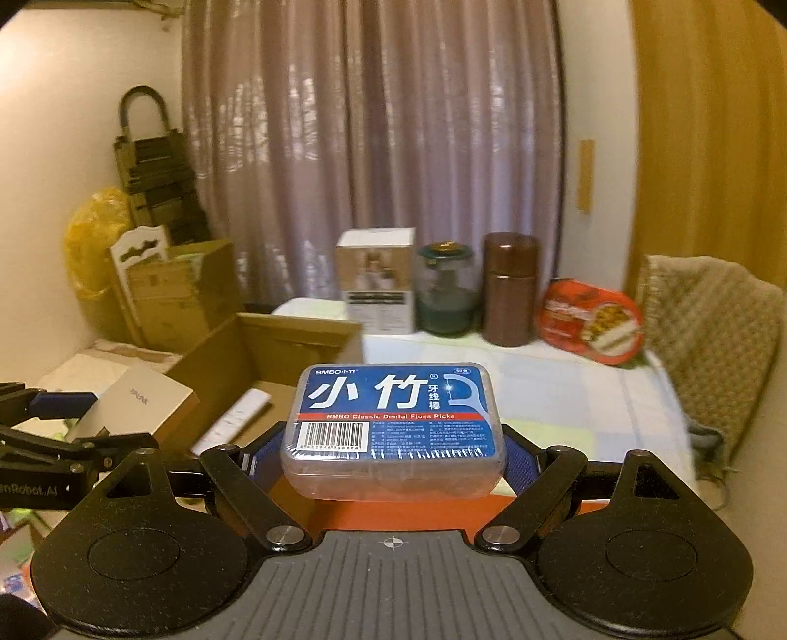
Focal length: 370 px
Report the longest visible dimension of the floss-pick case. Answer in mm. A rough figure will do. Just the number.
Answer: 72
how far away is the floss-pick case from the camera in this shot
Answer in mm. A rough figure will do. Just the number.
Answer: 118
